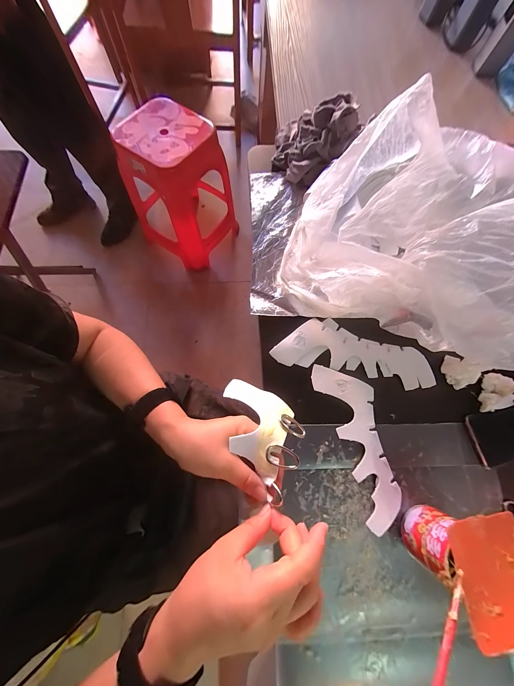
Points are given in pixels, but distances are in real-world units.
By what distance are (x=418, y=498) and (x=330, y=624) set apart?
17.9 centimetres

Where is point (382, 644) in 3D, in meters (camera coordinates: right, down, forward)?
(0.142, 0.341, 0.262)

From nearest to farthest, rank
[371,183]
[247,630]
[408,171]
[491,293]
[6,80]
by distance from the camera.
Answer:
[247,630] → [491,293] → [408,171] → [371,183] → [6,80]

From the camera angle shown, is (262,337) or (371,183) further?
(371,183)

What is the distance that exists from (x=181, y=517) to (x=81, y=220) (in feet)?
5.090

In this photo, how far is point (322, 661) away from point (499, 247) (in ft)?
1.677

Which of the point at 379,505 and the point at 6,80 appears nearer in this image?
the point at 379,505

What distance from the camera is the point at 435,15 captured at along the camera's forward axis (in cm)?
61.2

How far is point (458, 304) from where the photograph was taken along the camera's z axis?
0.992 feet

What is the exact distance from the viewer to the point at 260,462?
0.234m

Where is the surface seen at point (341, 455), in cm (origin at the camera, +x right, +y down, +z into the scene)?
(11.5, 15.2, 31.4)

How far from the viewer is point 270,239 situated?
40.8 centimetres

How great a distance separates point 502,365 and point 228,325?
954 millimetres

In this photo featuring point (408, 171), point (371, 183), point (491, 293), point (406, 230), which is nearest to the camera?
point (491, 293)

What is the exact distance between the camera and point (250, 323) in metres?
1.115

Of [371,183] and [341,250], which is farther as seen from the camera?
[371,183]

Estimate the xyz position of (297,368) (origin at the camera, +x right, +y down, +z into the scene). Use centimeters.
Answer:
(6.0, 3.9, 34.6)

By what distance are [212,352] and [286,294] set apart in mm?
817

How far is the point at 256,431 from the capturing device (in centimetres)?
24.0

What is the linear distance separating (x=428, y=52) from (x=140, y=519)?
126.6cm

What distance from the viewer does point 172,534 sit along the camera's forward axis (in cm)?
34.9

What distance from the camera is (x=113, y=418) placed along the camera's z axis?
284mm

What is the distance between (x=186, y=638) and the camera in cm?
16.0
